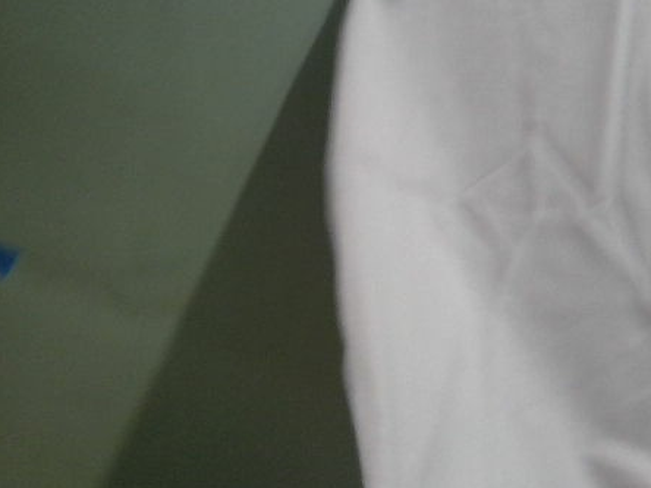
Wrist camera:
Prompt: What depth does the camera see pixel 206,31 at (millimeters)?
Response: 261 mm

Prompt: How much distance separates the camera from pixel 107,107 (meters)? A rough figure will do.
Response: 0.26 m

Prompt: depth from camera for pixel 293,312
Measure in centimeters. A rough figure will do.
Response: 27 cm

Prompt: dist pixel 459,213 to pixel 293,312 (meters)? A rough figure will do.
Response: 0.08 m

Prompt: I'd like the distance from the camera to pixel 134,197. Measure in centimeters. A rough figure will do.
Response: 26 cm

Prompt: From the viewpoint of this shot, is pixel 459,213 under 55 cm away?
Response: yes

